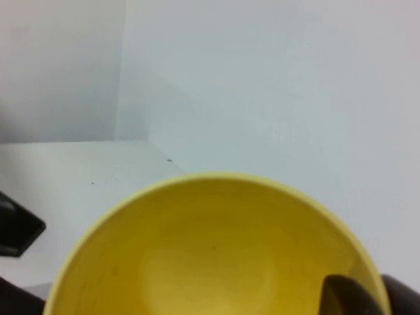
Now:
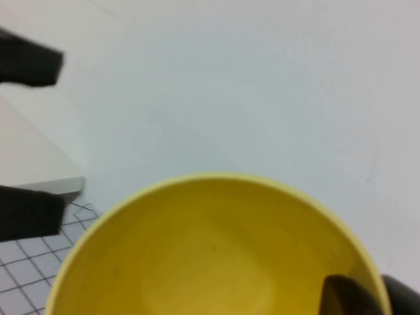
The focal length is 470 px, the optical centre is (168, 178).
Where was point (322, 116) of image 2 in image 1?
out of view
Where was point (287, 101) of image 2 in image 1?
out of view
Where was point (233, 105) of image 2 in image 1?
out of view
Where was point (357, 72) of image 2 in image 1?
out of view
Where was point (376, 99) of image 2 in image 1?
out of view
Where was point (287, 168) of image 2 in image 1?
out of view
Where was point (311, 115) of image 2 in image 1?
out of view
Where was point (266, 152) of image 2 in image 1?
out of view
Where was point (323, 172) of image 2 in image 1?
out of view
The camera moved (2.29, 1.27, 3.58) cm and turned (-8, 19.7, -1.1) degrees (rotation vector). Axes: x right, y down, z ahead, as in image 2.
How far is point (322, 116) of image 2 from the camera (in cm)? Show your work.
Same point in image 1: out of view, so can't triangulate
Estimated depth: about 43.7 cm
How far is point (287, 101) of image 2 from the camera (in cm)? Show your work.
Same point in image 1: out of view, so can't triangulate
Estimated depth: about 46.8 cm
